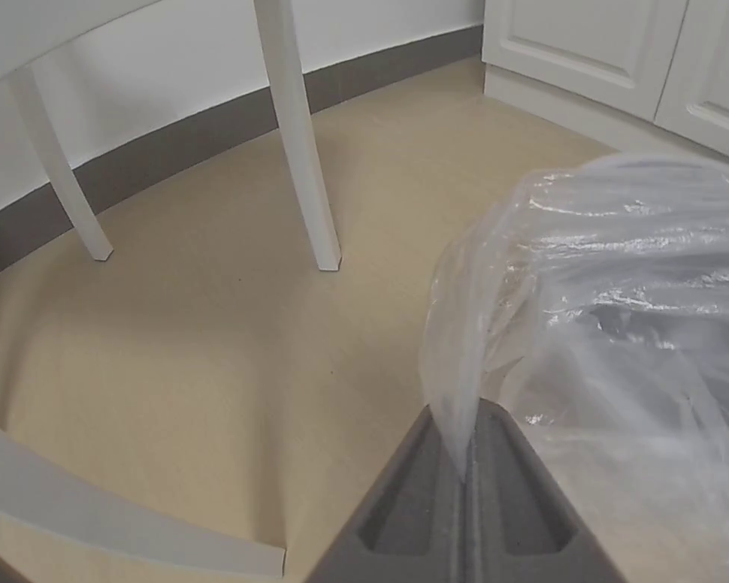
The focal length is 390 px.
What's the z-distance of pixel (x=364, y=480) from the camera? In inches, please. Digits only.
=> 13.5
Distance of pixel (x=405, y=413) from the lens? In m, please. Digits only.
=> 0.376
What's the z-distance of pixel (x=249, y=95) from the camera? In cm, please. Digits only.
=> 68.6
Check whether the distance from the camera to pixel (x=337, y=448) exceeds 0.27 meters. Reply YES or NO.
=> YES
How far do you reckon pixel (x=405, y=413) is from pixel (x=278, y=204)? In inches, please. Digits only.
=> 15.0
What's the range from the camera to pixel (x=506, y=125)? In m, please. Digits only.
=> 0.689
